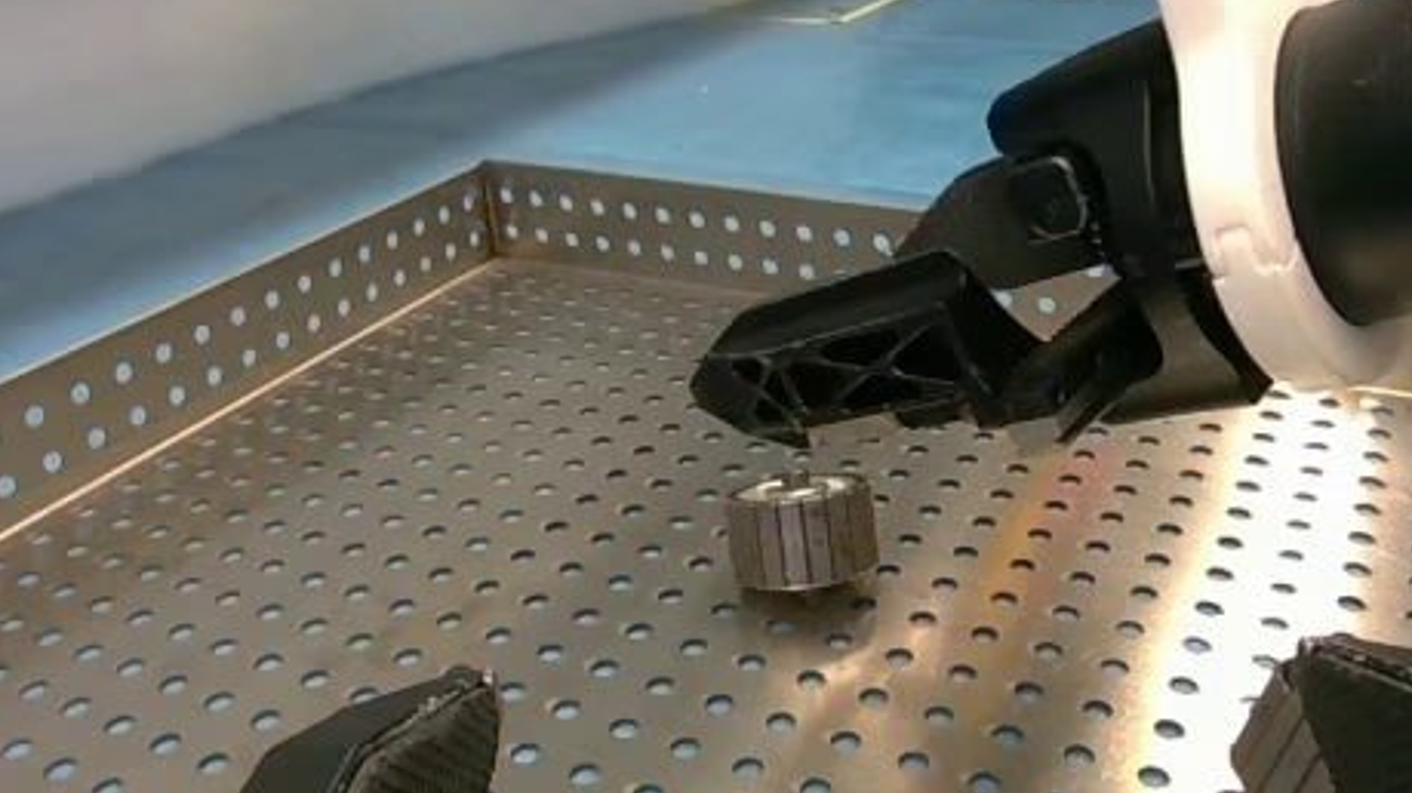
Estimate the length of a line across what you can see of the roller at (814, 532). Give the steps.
Real span ≈ 3.3 cm
Opposite edges: (731, 541), (875, 527)
Span in pixels = sqrt((875 - 731)^2 + (541 - 527)^2) = 145 px
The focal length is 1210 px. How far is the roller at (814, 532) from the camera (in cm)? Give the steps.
Depth = focal length * real span / span in pixels = 1210 * 3.3 / 145 = 27.5 cm
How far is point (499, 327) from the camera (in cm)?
41.8
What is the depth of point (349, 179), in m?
0.552
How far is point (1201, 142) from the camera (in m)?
0.164
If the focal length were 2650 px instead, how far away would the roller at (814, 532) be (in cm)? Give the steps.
Depth = focal length * real span / span in pixels = 2650 * 3.3 / 145 = 60.3 cm
